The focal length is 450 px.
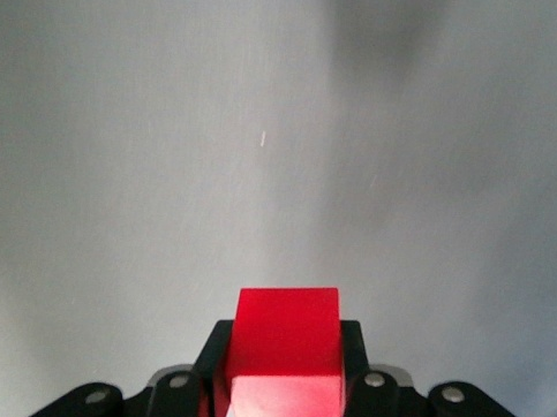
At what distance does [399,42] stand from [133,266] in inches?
9.29

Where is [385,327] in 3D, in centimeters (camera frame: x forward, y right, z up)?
(35.1, 8.5, -9.4)

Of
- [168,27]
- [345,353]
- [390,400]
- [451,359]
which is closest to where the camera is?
[390,400]

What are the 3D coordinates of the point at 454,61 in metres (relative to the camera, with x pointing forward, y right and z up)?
(0.210, 0.086, 0.072)

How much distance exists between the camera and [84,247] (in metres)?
0.320

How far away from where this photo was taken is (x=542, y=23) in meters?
0.194

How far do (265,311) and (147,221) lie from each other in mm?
175

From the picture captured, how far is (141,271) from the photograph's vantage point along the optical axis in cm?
33.1

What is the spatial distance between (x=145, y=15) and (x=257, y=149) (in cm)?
8.8

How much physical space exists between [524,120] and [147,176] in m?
0.216

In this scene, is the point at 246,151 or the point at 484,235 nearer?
the point at 246,151

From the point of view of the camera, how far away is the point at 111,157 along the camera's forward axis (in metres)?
0.267

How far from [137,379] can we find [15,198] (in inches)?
8.72

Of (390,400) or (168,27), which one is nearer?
(390,400)

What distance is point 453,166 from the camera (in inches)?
9.79

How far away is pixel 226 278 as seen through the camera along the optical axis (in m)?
0.328

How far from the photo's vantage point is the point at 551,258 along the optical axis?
0.287 meters

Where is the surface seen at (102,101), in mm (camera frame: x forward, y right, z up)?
(244, -94, 57)

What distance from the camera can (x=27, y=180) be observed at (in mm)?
284

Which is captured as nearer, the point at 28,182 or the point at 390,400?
the point at 390,400

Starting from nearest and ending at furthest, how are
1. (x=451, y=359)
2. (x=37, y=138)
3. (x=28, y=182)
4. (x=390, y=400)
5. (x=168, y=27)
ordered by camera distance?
(x=390, y=400) → (x=168, y=27) → (x=37, y=138) → (x=28, y=182) → (x=451, y=359)

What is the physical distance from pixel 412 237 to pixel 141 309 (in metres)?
0.217

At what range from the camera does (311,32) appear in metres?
0.209
